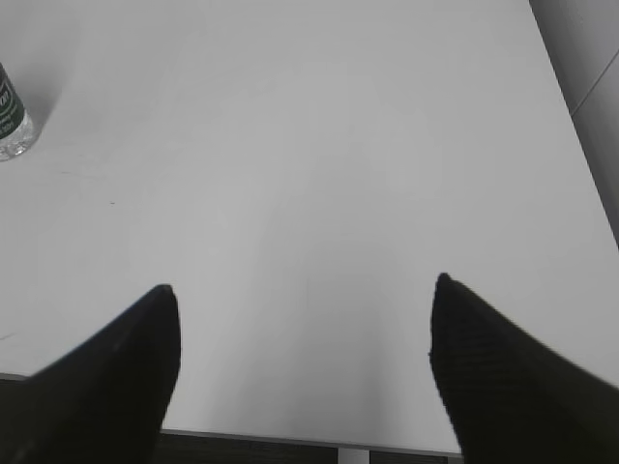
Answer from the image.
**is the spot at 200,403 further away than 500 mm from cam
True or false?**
False.

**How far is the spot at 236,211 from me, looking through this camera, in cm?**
The camera is 39.4 cm from the spot at 236,211.

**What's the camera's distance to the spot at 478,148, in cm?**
About 46.2 cm.

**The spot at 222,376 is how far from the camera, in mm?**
It's about 319 mm away.

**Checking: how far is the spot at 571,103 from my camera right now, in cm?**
Approximately 55.2 cm.

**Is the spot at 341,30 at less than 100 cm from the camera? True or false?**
True.

